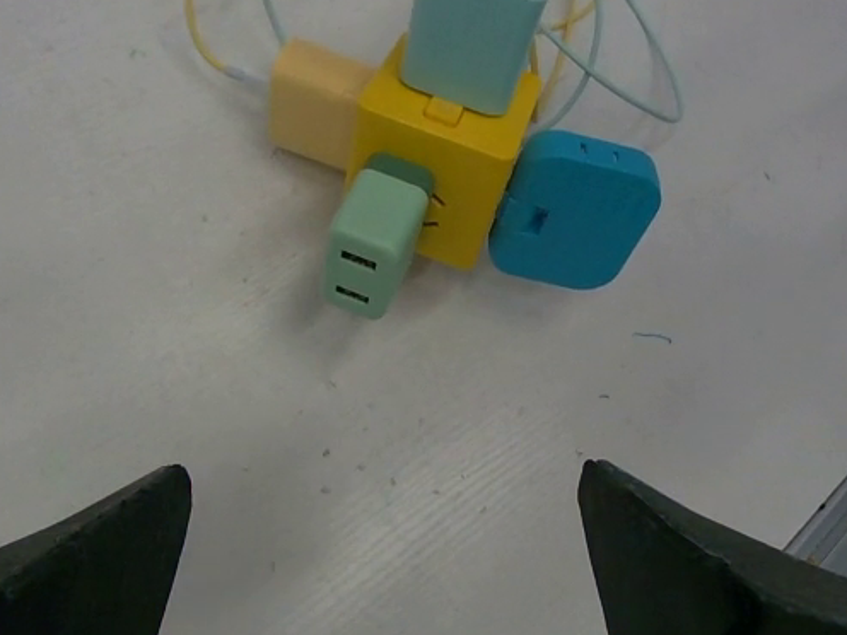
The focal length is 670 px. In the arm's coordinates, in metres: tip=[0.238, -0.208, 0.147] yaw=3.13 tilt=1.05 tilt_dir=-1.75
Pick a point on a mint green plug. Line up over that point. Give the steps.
Mint green plug: at (373, 250)
Going straight down, the gripper lands at: (301, 477)
Gap right in the image ≈ 0.009 m
Gap up in the image ≈ 0.072 m
Image right, in the arm's axes = (cos(yaw), sin(yaw)) = (cos(3.13), sin(3.13)) = (-1.000, 0.012)
Image up, in the arm's axes = (-sin(yaw), cos(yaw)) = (-0.012, -1.000)
Move = gap right * image right + gap up * image up = 0.009 * (-1.000, 0.012) + 0.072 * (-0.012, -1.000) = (-0.010, -0.072) m
Target = tip + move = (0.238, -0.208) + (-0.010, -0.072) = (0.228, -0.280) m
Length of the move = sqrt((-0.010)^2 + (-0.072)^2) = 0.073 m
Lined up before moving (within 0.02 m)? 0.073 >= 0.02, so no
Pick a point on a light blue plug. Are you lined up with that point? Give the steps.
Light blue plug: at (475, 24)
Going straight down, the gripper lands at: (301, 477)
Gap right in the image ≈ 0.036 m
Gap up in the image ≈ 0.145 m
Image right, in the arm's axes = (cos(yaw), sin(yaw)) = (cos(3.13), sin(3.13)) = (-1.000, 0.012)
Image up, in the arm's axes = (-sin(yaw), cos(yaw)) = (-0.012, -1.000)
Move = gap right * image right + gap up * image up = 0.036 * (-1.000, 0.012) + 0.145 * (-0.012, -1.000) = (-0.038, -0.145) m
Target = tip + move = (0.238, -0.208) + (-0.038, -0.145) = (0.200, -0.353) m
Length of the move = sqrt((-0.038)^2 + (-0.145)^2) = 0.150 m
Lined up (within 0.02 m)? 0.150 >= 0.02, so no
